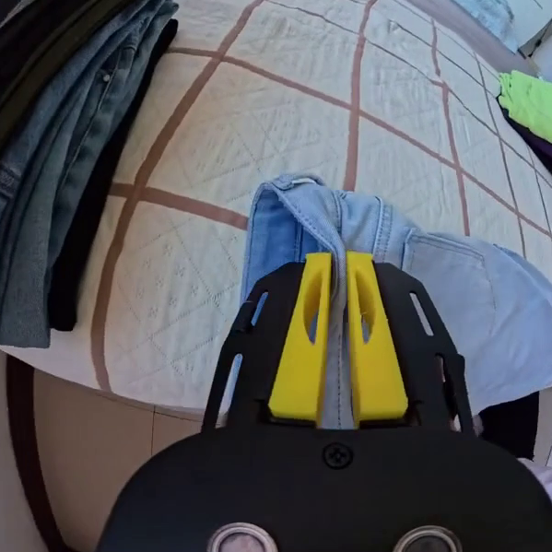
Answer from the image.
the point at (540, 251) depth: 0.39 meters
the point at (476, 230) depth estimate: 0.33 meters
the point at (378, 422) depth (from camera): 0.06 meters
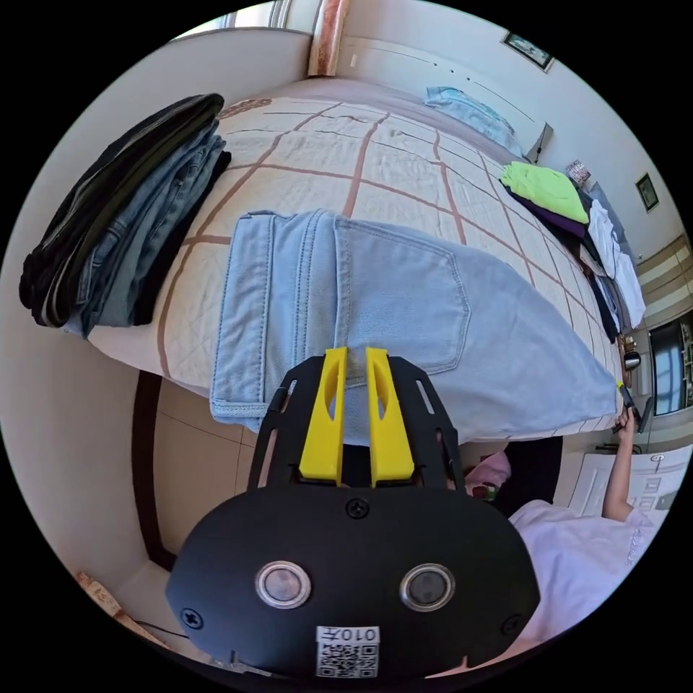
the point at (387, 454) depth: 0.07 meters
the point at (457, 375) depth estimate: 0.23 meters
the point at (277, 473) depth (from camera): 0.06 meters
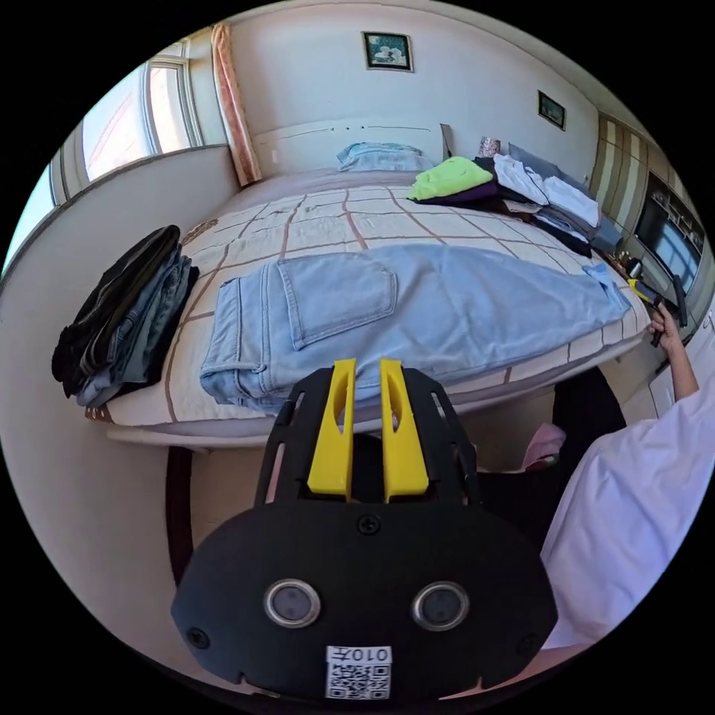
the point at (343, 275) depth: 0.34 meters
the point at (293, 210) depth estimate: 0.71 meters
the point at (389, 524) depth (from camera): 0.05 meters
